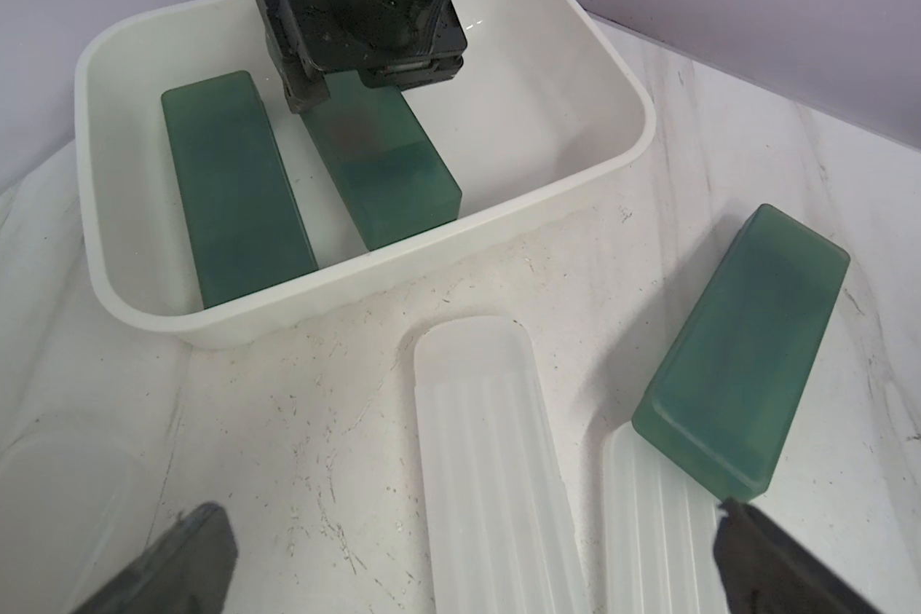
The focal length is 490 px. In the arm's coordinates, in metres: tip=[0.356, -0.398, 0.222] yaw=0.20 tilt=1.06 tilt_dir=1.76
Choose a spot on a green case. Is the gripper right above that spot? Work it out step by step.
Green case: at (715, 414)
Spot straight below the gripper: (472, 577)
Gap right in the picture: about 0.128 m
Gap up in the picture: about 0.068 m
Picture right, in the arm's axes = (cos(yaw), sin(yaw)) = (cos(0.20), sin(0.20)) = (0.980, 0.199)
Picture up, in the arm's axes = (-sin(yaw), cos(yaw)) = (-0.199, 0.980)
Move = gap right * picture right + gap up * picture up = 0.128 * (0.980, 0.199) + 0.068 * (-0.199, 0.980) = (0.112, 0.092) m
Goal = tip + move = (0.356, -0.398) + (0.112, 0.092) = (0.468, -0.306) m
Distance to move = sqrt(0.112^2 + 0.092^2) = 0.145 m
Lined up (within 0.02 m)? 0.145 >= 0.02, so no
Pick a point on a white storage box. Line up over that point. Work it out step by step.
White storage box: at (540, 119)
Spot straight below the gripper: (472, 577)
Gap right in the picture: about 0.054 m
Gap up in the picture: about 0.313 m
Picture right, in the arm's axes = (cos(yaw), sin(yaw)) = (cos(0.20), sin(0.20)) = (0.980, 0.199)
Picture up, in the arm's axes = (-sin(yaw), cos(yaw)) = (-0.199, 0.980)
Move = gap right * picture right + gap up * picture up = 0.054 * (0.980, 0.199) + 0.313 * (-0.199, 0.980) = (-0.009, 0.317) m
Goal = tip + move = (0.356, -0.398) + (-0.009, 0.317) = (0.347, -0.081) m
Distance to move = sqrt((-0.009)^2 + 0.317^2) = 0.317 m
Lined up before moving (within 0.02 m)? 0.317 >= 0.02, so no
